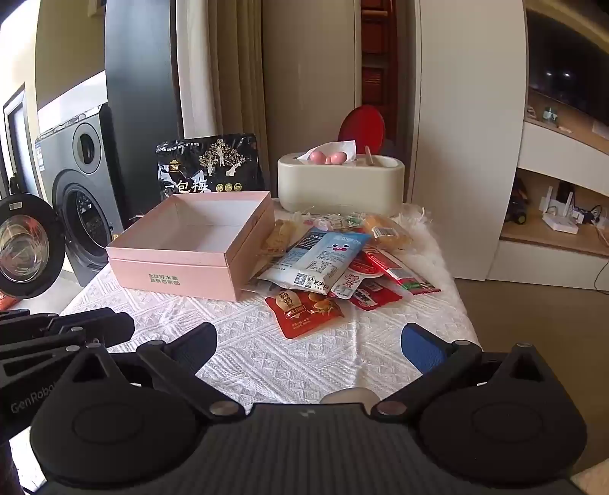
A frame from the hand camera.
Tell me if pixel (428, 234) is beyond 10 inches from the camera. Return a boolean.
true
Which one is closer up, pixel (316, 100) or pixel (290, 290)?
It looks like pixel (290, 290) is nearer.
Depth to pixel (274, 34), please. Report lengths in inches.
I'd say 27.0 inches.
Where along the depth axis is pixel (530, 120), counting from the camera? Report lengths in inches.
The camera is 29.5 inches from pixel (530, 120).
Which is nearer in depth, pixel (260, 41) or pixel (410, 71)?
Pretty sure it's pixel (260, 41).
Distance from pixel (316, 100) to pixel (290, 290)? Report lengths in inches.
Around 28.5 inches.
